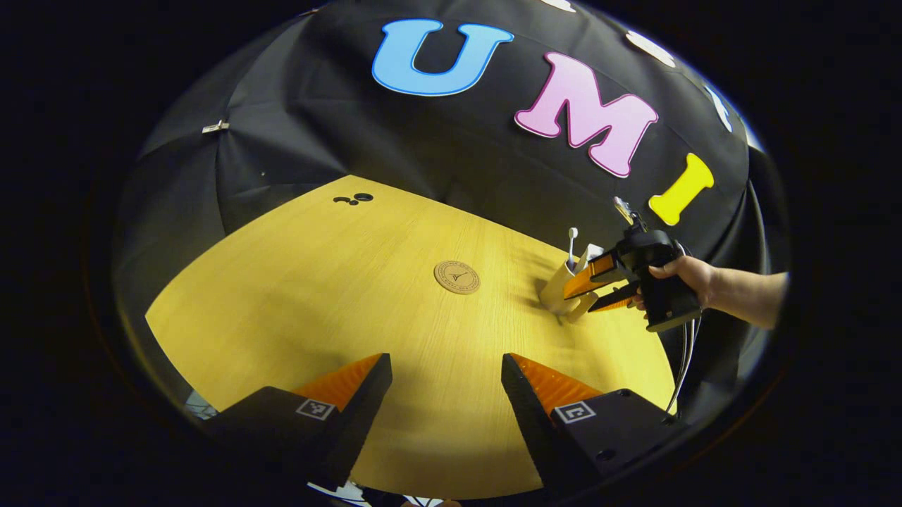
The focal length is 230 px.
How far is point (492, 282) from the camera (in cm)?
43.4
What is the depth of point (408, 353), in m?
0.256
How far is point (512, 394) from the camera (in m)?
0.112
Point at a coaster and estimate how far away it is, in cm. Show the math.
Pixel: (455, 275)
Endpoints: (434, 269), (480, 285)
Apparent size = √((480 − 434)² + (285 − 269)²) = 49 px
Physical size ≈ 9.1 cm
Distance from the camera = focal length × physical size ÷ apparent size = 230 × 9.1 ÷ 49 = 42.7 cm
